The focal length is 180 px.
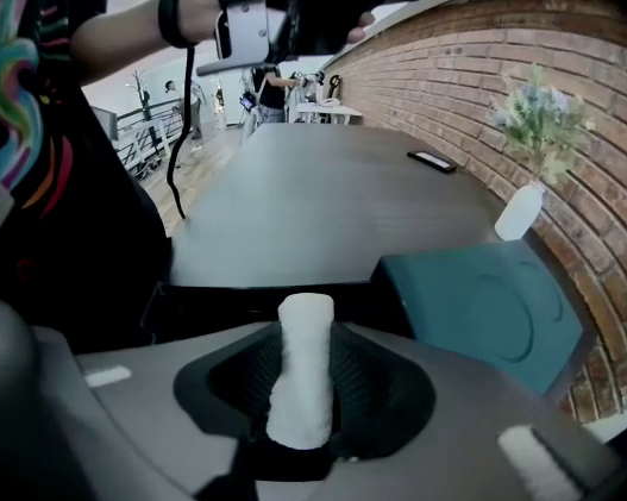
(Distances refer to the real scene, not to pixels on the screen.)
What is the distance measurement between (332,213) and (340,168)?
7.65 inches

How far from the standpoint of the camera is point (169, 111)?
2.598 m

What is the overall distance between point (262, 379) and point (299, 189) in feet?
1.047

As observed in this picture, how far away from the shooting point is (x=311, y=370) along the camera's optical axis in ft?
0.318

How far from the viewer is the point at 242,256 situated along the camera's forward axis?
0.224 meters

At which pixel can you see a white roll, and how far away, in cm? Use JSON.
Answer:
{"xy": [306, 361], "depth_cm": 9.9}

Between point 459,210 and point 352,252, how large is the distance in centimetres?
29.3

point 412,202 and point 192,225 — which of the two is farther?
point 412,202

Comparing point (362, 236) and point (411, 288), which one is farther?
point (362, 236)

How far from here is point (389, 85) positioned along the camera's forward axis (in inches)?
33.71

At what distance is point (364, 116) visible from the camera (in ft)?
4.384

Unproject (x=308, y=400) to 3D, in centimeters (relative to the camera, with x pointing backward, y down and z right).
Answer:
(-8.9, 8.7, -0.2)

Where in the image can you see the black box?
[209, 307]

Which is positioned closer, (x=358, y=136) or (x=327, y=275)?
(x=327, y=275)

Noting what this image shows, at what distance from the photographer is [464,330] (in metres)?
0.096

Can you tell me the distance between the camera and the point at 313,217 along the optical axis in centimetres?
28.4

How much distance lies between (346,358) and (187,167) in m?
3.202

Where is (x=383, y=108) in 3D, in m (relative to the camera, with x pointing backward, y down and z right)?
(-1.003, -0.990, 0.505)

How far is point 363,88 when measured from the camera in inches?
49.54
